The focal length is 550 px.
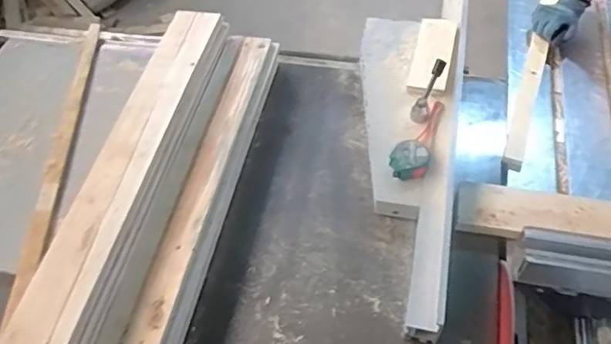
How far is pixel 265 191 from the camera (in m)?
0.941

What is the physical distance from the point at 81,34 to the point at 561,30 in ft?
3.100

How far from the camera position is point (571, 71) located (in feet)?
3.675

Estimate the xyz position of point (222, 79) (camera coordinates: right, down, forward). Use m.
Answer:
(-0.146, -0.163, 0.977)

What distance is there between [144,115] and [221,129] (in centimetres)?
12.9

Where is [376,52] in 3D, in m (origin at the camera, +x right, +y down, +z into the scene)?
(0.138, -0.234, 1.081)

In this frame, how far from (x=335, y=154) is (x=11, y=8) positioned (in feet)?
3.537

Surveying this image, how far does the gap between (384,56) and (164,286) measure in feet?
1.985

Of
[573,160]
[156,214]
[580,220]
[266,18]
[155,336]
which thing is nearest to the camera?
[155,336]

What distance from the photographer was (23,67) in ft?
3.170

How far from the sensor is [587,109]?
3.525 feet

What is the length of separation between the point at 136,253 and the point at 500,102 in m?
0.736

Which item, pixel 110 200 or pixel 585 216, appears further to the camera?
pixel 585 216

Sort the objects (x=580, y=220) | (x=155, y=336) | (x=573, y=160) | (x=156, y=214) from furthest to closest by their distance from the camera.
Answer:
1. (x=573, y=160)
2. (x=580, y=220)
3. (x=156, y=214)
4. (x=155, y=336)

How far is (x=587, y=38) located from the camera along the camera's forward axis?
46.16 inches

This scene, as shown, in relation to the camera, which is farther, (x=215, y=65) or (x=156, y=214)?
(x=215, y=65)

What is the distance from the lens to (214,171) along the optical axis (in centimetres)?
86.0

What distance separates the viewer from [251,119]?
95.8 centimetres

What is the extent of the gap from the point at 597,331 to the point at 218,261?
0.612m

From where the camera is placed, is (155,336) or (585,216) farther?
(585,216)

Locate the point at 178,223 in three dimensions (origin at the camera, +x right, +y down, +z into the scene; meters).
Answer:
(-0.184, 0.074, 0.801)

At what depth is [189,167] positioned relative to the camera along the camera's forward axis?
86.0cm

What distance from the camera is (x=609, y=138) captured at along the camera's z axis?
1031 mm
